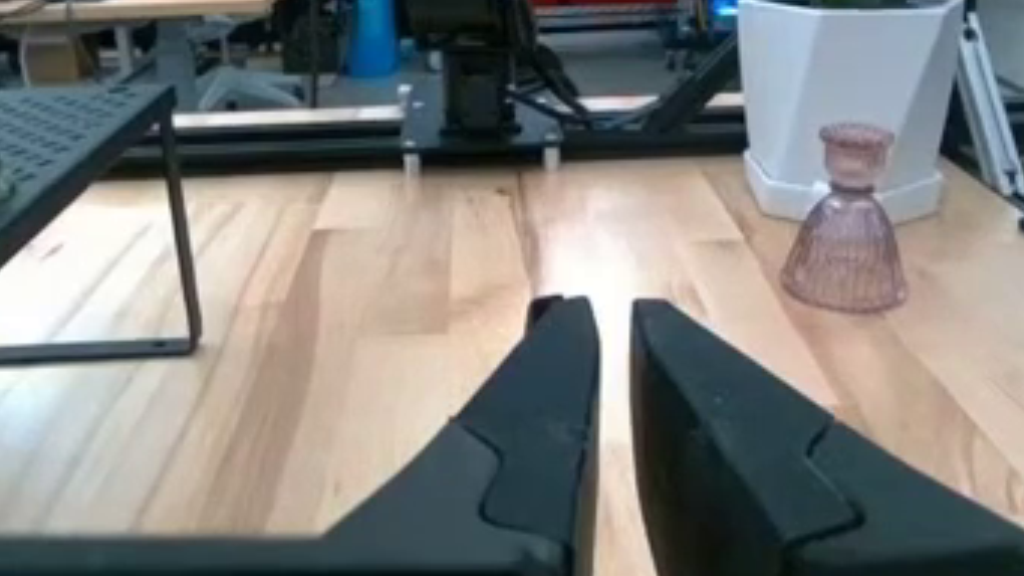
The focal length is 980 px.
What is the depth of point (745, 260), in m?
0.588
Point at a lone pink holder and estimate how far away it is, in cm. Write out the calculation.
Position in the image: (850, 221)
Edge pixels: (843, 125), (843, 309)
Apparent size = 309 - 125 = 184 px
Real size: about 9.9 cm
Depth = focal length * real size / apparent size = 980 * 9.9 / 184 = 52.7 cm
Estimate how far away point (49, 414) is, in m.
0.448
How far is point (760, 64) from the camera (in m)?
0.637
